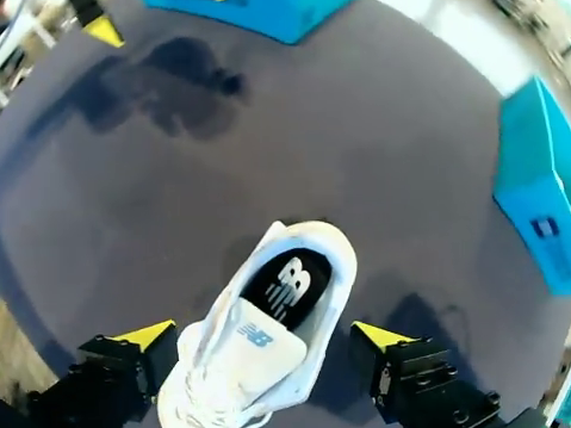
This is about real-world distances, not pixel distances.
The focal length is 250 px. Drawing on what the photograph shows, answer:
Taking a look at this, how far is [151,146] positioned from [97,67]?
0.251 m

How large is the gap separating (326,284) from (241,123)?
0.700 feet

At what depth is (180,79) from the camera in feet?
0.997

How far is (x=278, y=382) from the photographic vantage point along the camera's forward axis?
0.160 metres

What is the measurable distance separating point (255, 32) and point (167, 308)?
1.396 feet

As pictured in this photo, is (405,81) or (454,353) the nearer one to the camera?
(454,353)

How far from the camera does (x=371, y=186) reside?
297 millimetres

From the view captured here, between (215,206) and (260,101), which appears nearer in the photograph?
(215,206)

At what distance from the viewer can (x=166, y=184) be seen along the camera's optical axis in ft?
0.895

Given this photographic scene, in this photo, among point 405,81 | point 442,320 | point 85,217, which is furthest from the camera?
point 405,81

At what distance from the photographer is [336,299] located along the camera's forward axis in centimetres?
18.1

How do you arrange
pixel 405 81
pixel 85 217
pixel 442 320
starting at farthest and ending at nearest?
pixel 405 81
pixel 442 320
pixel 85 217

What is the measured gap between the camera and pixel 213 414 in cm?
14.9

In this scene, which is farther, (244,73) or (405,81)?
(405,81)

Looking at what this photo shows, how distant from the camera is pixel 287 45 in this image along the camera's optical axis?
0.332 meters

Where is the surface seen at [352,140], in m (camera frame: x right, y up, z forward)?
(0.087, 0.096, 0.307)

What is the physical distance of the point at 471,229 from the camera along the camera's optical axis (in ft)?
0.999

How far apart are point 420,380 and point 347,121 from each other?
311 millimetres

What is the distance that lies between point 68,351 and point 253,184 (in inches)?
13.95

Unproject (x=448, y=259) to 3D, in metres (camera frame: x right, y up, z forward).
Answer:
(0.228, -0.057, 0.291)

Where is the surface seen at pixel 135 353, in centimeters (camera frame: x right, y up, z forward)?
(-4.7, -4.4, 6.0)

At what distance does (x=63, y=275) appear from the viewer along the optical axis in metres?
0.235

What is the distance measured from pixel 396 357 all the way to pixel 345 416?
274 millimetres
